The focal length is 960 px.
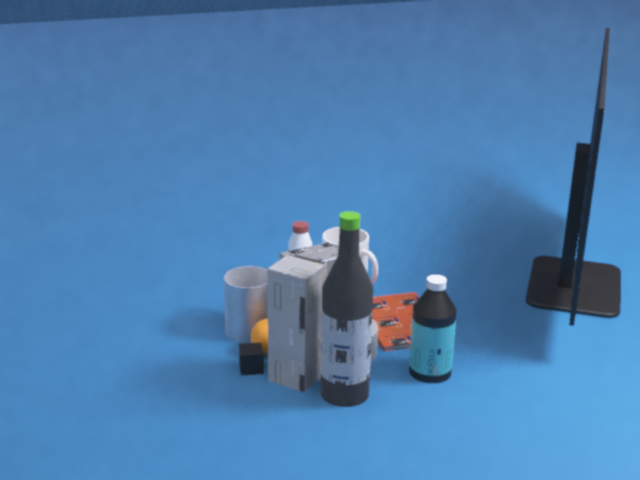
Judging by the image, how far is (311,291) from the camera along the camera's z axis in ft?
4.719

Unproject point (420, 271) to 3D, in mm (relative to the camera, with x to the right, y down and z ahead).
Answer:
(198, 62, 1891)

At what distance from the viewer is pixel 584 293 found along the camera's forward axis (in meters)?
1.793

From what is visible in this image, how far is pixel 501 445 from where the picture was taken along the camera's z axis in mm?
1377

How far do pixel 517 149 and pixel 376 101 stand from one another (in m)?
0.570

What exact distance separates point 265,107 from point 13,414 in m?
1.645

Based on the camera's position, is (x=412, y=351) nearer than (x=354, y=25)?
Yes

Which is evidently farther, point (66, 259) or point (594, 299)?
point (66, 259)

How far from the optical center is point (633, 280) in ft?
6.128

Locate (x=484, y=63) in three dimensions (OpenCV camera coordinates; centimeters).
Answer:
(59.2, -63.5, 344.9)

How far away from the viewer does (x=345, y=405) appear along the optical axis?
57.41 inches

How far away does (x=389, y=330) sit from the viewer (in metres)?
1.657

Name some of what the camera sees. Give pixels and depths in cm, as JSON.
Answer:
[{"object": "bottle", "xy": [432, 333], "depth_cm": 148.5}, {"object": "cube", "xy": [251, 359], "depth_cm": 152.7}]

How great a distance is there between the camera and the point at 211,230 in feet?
6.758

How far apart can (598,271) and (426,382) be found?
0.544 meters

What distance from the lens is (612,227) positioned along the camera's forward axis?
82.85 inches

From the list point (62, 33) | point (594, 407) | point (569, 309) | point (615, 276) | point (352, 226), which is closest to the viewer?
point (352, 226)

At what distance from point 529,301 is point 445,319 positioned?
344 millimetres
